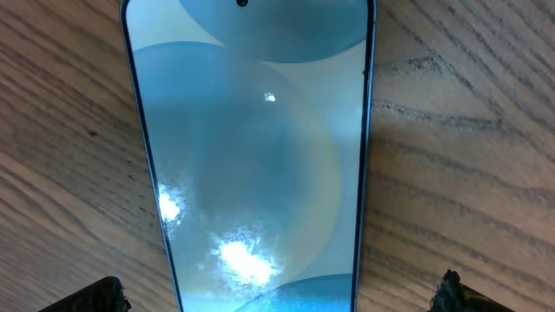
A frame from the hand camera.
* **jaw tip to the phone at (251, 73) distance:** 0.068 metres
